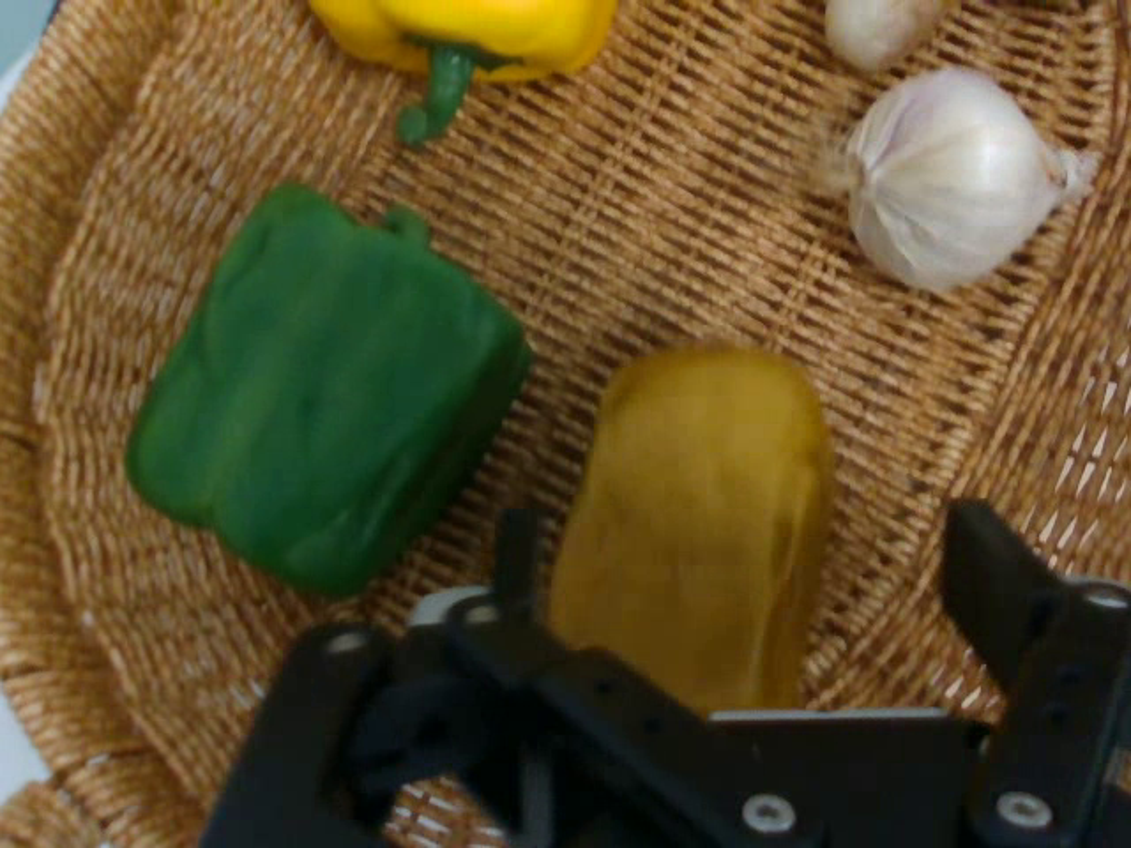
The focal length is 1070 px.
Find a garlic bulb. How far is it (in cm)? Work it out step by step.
Pixel: (946, 172)
Edge pixels: (862, 117), (1025, 239)
Size in the image = sqrt((1025 - 862)**2 + (239 - 117)**2) = 204 px
Actual size ~ 4.6 cm
Depth = focal length * actual size / size in the image = 1070 * 4.6 / 204 = 24.1 cm
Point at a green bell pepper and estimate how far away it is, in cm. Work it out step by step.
Pixel: (327, 391)
Edge pixels: (236, 554), (423, 237)
Size in the image = sqrt((423 - 236)**2 + (554 - 237)**2) = 368 px
Actual size ~ 7.6 cm
Depth = focal length * actual size / size in the image = 1070 * 7.6 / 368 = 22.1 cm
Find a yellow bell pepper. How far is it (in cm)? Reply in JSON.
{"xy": [469, 27], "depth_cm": 23.3}
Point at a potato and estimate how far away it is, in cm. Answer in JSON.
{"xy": [698, 520], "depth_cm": 21.5}
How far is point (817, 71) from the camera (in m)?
0.281
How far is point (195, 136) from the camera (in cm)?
25.9
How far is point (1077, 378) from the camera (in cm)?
25.8
